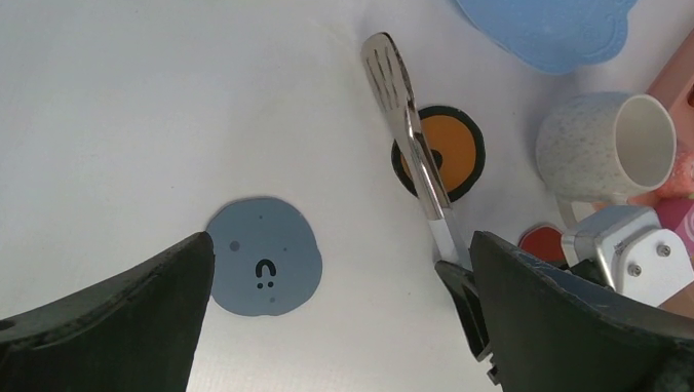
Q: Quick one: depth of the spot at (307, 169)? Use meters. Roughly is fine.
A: 0.33 meters
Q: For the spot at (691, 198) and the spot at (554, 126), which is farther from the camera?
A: the spot at (691, 198)
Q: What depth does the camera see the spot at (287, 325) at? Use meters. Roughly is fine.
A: 0.32 meters
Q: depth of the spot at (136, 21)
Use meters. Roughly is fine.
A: 0.28 meters
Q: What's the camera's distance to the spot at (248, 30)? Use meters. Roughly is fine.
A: 0.31 meters
